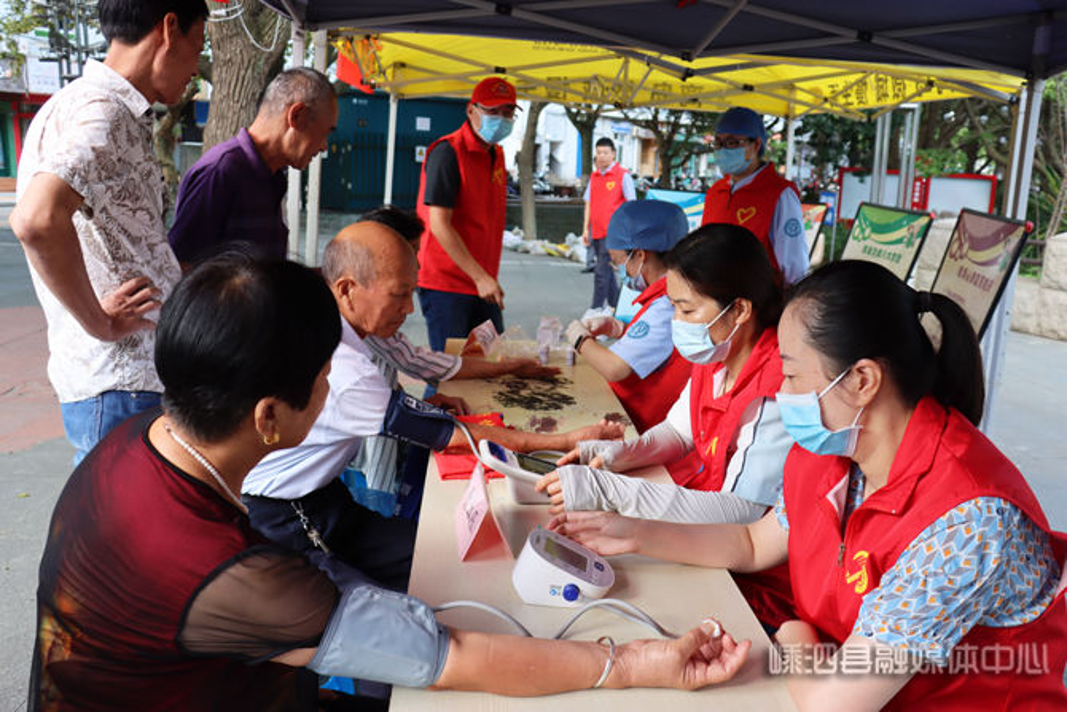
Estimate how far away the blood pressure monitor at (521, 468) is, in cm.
192.9
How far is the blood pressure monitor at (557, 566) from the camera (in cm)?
145.6
